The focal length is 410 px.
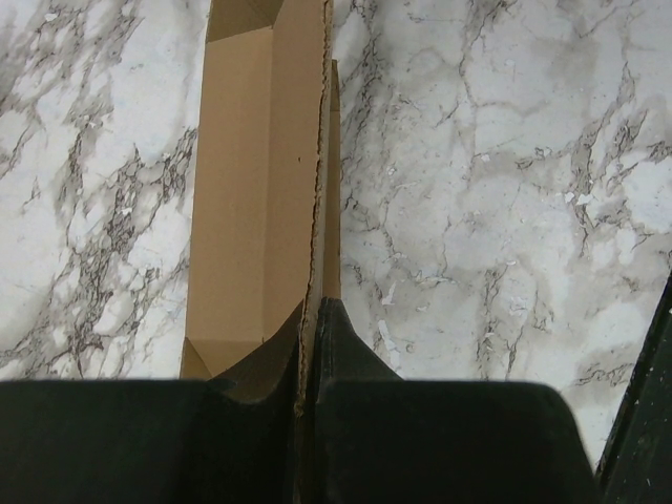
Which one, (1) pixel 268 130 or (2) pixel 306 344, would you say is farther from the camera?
(1) pixel 268 130

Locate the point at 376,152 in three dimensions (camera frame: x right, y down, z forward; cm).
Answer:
(2.9, -8.2, 32.4)

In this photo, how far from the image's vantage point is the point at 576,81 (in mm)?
319

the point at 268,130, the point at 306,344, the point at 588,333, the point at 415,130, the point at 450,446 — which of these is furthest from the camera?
the point at 415,130

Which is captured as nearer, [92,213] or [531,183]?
[531,183]

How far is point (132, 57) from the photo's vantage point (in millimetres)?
357

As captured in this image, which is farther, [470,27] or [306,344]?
[470,27]

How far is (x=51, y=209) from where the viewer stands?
1.122 feet

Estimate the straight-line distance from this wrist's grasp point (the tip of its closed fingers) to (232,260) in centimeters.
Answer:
9.3

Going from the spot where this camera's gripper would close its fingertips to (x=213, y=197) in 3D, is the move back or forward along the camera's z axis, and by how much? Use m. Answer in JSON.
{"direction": "forward", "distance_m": 0.084}

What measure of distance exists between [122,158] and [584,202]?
0.37m

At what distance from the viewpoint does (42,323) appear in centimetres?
32.7

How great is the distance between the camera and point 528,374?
0.951ft

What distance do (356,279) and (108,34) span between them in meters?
0.31

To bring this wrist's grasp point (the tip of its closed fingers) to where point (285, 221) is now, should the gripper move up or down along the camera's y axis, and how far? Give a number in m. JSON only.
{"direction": "up", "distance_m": 0.037}

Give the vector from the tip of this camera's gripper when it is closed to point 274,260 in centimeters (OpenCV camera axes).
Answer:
(-2.7, -1.7, 6.5)

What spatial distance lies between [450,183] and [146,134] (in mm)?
254

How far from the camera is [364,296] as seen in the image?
30.8 centimetres

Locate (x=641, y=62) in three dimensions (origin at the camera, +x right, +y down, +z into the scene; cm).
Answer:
(23.4, -15.2, 31.7)

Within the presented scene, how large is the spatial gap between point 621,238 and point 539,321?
0.284ft

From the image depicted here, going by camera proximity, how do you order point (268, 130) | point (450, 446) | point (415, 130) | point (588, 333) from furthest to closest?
point (415, 130) > point (588, 333) > point (268, 130) > point (450, 446)

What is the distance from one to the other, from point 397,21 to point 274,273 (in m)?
0.25

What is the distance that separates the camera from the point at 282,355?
9.2cm

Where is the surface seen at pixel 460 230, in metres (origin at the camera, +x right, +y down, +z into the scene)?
(0.091, -0.020, 0.309)

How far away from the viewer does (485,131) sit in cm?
31.9

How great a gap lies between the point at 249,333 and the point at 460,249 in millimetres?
171

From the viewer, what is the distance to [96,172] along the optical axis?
34.3 cm
